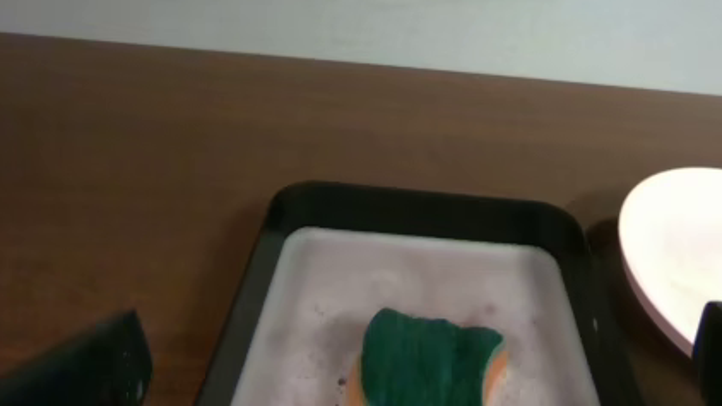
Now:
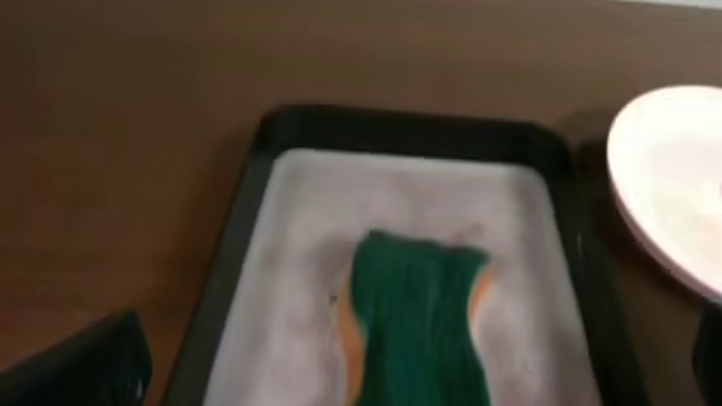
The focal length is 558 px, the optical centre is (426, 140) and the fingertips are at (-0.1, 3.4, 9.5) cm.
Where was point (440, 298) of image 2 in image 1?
[453, 380]
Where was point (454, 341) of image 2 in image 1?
out of view
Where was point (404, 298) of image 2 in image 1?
[417, 380]
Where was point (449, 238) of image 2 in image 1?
[461, 319]
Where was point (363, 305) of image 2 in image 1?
[374, 387]
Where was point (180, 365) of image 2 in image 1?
out of view
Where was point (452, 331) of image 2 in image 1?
out of view
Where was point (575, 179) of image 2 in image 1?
[589, 261]
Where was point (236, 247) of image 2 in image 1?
[245, 325]
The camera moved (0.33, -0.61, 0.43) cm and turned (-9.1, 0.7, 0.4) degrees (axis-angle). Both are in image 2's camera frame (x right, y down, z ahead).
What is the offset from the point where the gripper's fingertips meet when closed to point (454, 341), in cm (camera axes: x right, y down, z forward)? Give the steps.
Same point in image 1: out of view, so can't triangulate
Depth: about 23.9 cm
Right of the camera = (x - centre x) * depth / focal length = (454 - 426) * 23.9 / 558 = 1.2 cm
Down from the camera = (y - centre y) * depth / focal length = (341 - 140) * 23.9 / 558 = 8.6 cm
Offset = (right, down, depth) - fingertips = (1.2, 8.6, 23.9) - (-0.1, 3.4, 9.5) = (1.3, 5.2, 14.4) cm
Between the fingers? no
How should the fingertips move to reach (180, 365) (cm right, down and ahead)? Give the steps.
Same point in image 1: out of view, so can't triangulate
Depth: about 22.7 cm
Right of the camera: about -10.1 cm
Down from the camera: about 9.3 cm
Offset = (right, down, depth) - fingertips = (-10.1, 9.3, 22.7) - (-0.1, 3.4, 9.5) = (-10.0, 5.9, 13.2) cm
Between the fingers? no
